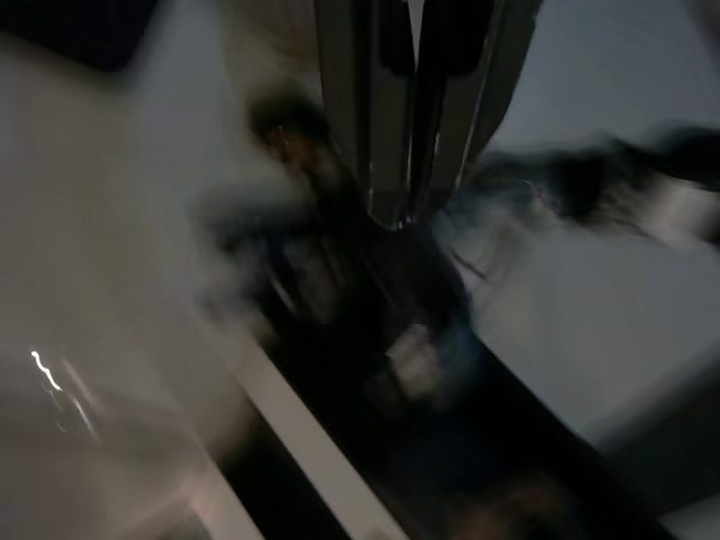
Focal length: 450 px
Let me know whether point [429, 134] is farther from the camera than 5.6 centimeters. yes
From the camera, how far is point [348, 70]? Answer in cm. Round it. approx. 7 centimeters
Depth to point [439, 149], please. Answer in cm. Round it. approx. 8 centimeters
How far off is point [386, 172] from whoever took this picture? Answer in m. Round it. approx. 0.09 meters
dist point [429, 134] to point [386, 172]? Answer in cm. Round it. approx. 1 centimeter
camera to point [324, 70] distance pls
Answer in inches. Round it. approx. 3 inches
